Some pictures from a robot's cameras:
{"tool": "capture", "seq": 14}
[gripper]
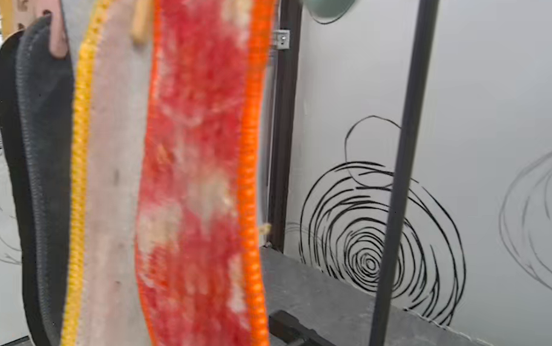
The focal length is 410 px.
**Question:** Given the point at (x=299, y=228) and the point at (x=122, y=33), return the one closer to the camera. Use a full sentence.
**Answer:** Out of the point at (x=299, y=228) and the point at (x=122, y=33), closest to the camera is the point at (x=122, y=33).

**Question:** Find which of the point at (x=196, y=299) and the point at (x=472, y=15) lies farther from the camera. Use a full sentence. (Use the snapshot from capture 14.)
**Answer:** Ranking the point at (x=196, y=299) and the point at (x=472, y=15) by depth, the farther comes out as the point at (x=472, y=15).

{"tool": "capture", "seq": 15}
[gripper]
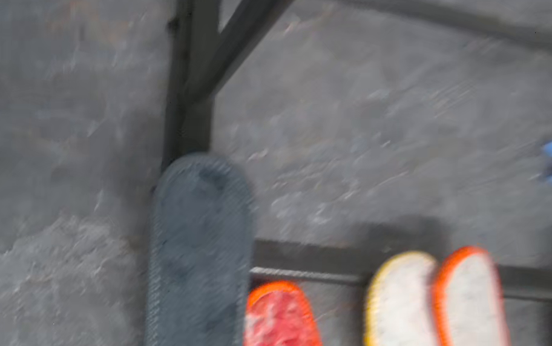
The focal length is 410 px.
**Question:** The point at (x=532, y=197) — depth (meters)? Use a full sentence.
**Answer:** In camera coordinates, the point at (x=532, y=197) has a depth of 0.380 m.

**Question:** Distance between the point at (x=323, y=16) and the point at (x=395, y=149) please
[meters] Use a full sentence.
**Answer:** The straight-line distance between the point at (x=323, y=16) and the point at (x=395, y=149) is 0.105 m.

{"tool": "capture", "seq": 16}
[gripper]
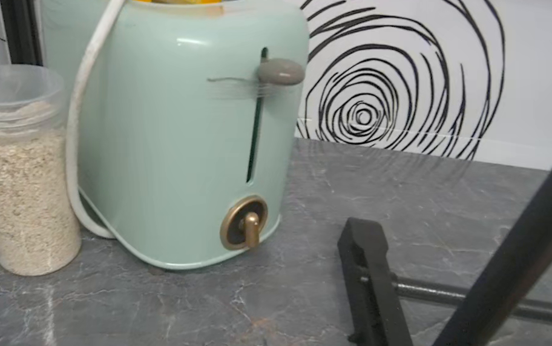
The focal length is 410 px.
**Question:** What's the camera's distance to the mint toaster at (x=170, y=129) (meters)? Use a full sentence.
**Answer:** The camera's distance to the mint toaster at (x=170, y=129) comes out to 0.221 m.

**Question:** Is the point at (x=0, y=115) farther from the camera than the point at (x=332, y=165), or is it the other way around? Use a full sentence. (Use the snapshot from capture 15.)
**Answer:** Comparing the point at (x=0, y=115) with the point at (x=332, y=165), the object at greater depth is the point at (x=332, y=165).

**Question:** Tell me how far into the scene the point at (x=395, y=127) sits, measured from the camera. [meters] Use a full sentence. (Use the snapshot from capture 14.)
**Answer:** The camera is separated from the point at (x=395, y=127) by 0.737 m.

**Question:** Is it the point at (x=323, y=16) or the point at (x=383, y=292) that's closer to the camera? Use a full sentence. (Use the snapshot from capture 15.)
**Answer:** Checking the point at (x=323, y=16) against the point at (x=383, y=292), the one with less depth is the point at (x=383, y=292).

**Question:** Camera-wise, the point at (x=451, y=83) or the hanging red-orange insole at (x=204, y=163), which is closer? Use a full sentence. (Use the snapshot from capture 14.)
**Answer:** Of the point at (x=451, y=83) and the hanging red-orange insole at (x=204, y=163), the camera is closer to the hanging red-orange insole at (x=204, y=163).

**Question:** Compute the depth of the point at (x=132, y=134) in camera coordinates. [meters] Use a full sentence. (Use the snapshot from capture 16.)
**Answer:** The distance from the camera to the point at (x=132, y=134) is 0.231 m.

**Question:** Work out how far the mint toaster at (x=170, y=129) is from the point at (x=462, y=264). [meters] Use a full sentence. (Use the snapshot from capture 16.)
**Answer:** The Euclidean distance from the mint toaster at (x=170, y=129) to the point at (x=462, y=264) measures 0.270 m.

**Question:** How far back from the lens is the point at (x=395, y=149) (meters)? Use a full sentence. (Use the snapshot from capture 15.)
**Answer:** The range from the camera to the point at (x=395, y=149) is 0.332 m.

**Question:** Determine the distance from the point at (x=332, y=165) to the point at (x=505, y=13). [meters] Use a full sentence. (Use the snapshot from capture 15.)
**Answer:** A straight line from the point at (x=332, y=165) to the point at (x=505, y=13) would be 0.207 m long.

